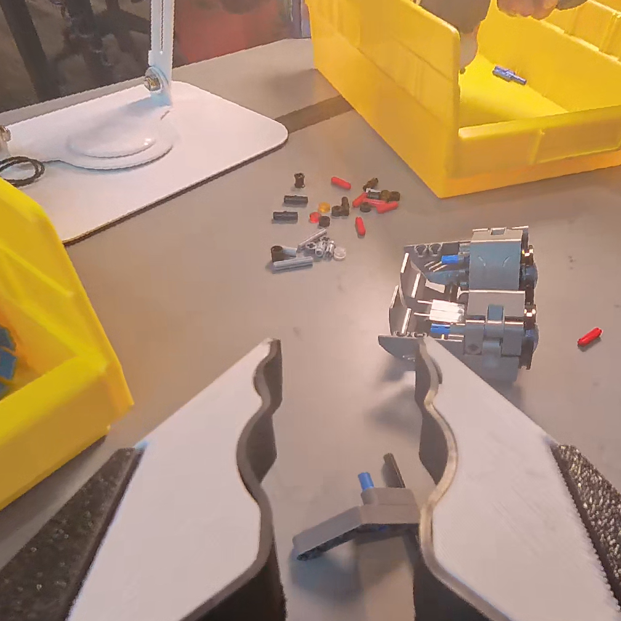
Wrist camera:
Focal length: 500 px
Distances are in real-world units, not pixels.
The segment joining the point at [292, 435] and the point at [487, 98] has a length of 41.1 centimetres.
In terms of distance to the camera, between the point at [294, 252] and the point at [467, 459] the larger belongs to the point at [294, 252].
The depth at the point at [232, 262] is 31.3 centimetres.
